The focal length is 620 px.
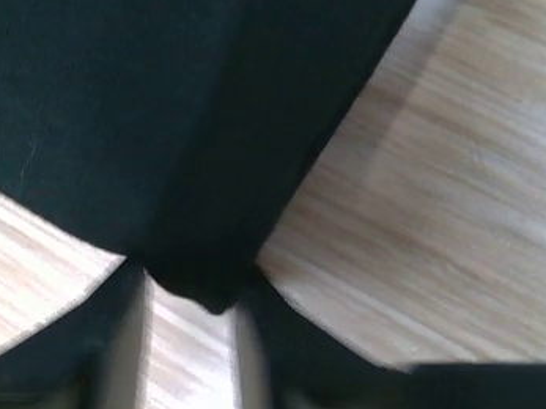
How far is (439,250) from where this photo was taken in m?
0.136

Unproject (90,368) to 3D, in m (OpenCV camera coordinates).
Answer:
(-0.023, 0.021, 0.076)

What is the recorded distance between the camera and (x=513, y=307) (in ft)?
0.446

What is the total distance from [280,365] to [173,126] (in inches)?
2.82

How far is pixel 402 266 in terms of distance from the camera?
0.140 m

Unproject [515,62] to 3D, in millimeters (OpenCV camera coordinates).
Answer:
(44, -26, 118)

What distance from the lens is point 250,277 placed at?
0.126 metres

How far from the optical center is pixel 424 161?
0.130m

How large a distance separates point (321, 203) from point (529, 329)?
1.99 inches

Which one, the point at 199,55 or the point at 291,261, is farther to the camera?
the point at 291,261

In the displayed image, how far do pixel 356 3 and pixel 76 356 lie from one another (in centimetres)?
8.0

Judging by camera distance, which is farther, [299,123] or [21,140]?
[21,140]

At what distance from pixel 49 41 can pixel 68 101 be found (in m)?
0.014

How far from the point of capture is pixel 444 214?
13.3cm

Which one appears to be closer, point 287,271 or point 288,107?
point 288,107

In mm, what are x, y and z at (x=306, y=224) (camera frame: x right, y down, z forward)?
(7, 4, 144)

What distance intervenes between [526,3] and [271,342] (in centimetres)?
7.5

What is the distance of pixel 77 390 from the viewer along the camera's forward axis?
0.067 m

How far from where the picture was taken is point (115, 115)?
0.141 meters

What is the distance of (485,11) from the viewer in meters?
0.117
